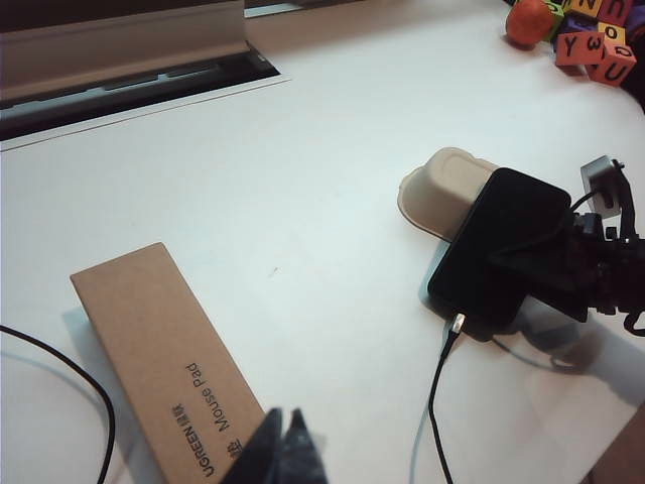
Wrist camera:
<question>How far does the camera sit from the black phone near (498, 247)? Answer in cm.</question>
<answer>44.4cm</answer>
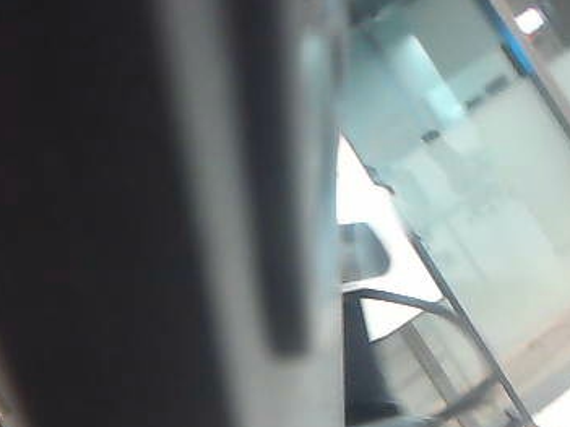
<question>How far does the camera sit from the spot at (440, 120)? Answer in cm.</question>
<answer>332.3cm</answer>
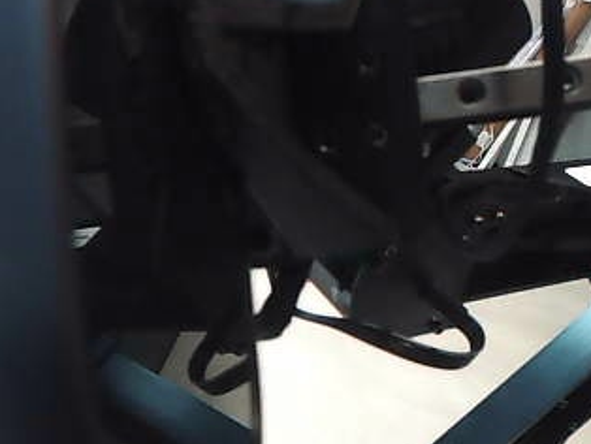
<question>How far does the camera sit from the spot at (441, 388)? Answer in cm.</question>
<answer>287.9cm</answer>
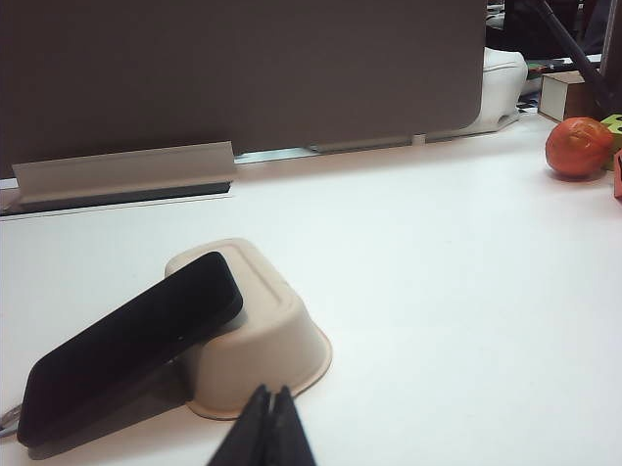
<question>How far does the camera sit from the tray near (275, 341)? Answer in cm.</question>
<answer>30.5cm</answer>
